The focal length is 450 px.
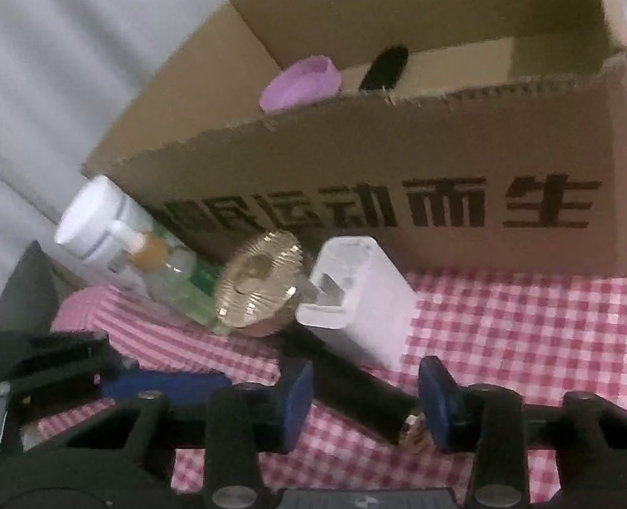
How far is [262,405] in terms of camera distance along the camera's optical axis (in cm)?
9.1

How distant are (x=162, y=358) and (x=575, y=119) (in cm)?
27.6

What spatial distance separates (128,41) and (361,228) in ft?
3.882

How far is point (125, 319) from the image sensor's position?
13.56 inches

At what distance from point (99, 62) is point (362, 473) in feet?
3.981

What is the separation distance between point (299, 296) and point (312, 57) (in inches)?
10.10

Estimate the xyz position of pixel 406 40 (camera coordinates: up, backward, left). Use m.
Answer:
(0.167, -0.317, -0.069)

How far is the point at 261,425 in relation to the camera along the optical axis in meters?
0.085

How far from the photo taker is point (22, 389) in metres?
0.145

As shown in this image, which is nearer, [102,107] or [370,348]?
[370,348]

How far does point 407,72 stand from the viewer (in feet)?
1.029

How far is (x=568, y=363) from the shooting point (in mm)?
147

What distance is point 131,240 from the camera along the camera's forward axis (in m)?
0.218

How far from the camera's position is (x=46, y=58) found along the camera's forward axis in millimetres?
925

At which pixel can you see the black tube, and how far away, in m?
[353, 391], 0.176 m

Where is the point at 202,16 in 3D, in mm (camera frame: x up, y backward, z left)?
(712, -1192, 353)

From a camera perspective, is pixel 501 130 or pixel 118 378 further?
pixel 118 378

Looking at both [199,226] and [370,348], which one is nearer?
[370,348]
